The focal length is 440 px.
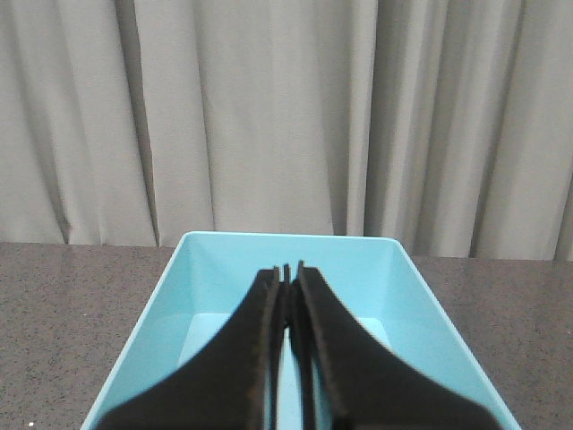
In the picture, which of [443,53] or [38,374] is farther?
[443,53]

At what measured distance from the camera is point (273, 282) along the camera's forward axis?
0.112 metres

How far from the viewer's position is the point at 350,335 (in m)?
0.082

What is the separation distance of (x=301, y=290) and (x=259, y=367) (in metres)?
0.039

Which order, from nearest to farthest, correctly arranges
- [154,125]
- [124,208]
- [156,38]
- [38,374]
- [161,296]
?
[161,296]
[38,374]
[156,38]
[154,125]
[124,208]

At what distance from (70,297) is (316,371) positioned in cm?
54.6

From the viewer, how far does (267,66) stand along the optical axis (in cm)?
60.5

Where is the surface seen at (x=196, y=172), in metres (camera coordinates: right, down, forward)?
(-0.131, -0.033, 0.636)

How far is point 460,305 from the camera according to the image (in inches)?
22.23

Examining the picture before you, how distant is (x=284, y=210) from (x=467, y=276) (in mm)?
283

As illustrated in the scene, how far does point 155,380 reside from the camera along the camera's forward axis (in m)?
0.363

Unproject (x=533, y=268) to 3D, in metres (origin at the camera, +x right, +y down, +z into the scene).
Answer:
(0.373, 0.111, 0.672)

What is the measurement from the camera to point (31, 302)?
53.2 centimetres

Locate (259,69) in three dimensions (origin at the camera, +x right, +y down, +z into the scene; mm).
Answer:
(-39, -173, 607)

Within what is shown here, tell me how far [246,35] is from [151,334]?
1.345 ft

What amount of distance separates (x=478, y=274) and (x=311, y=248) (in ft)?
0.988

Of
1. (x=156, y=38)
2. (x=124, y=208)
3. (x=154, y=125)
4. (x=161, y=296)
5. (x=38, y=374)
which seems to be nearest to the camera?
(x=161, y=296)

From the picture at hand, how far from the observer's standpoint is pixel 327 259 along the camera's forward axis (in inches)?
19.56

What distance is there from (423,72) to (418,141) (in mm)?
104

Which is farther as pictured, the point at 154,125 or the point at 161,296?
the point at 154,125

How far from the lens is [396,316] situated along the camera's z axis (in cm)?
45.8

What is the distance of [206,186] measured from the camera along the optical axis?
648 mm

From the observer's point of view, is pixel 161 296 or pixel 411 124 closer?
pixel 161 296
